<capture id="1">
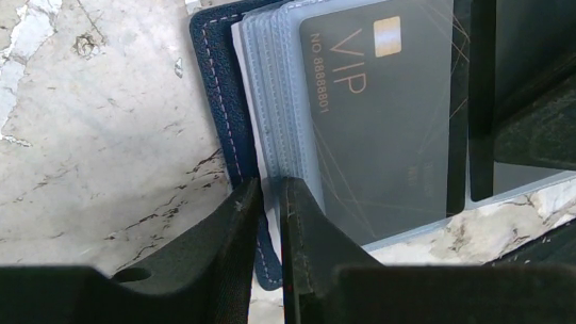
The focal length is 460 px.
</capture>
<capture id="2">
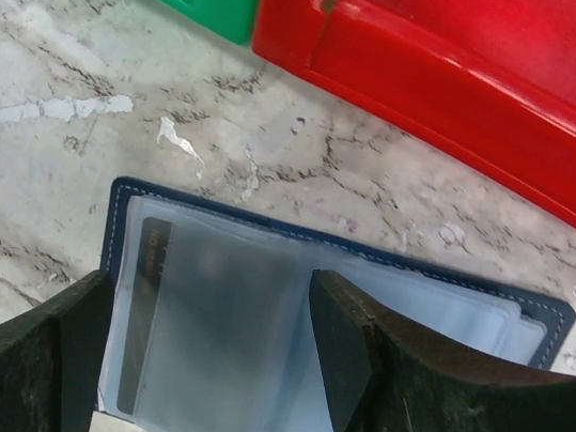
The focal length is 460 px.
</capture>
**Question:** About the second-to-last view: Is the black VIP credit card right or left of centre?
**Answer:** right

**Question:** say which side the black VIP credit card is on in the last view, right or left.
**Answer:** left

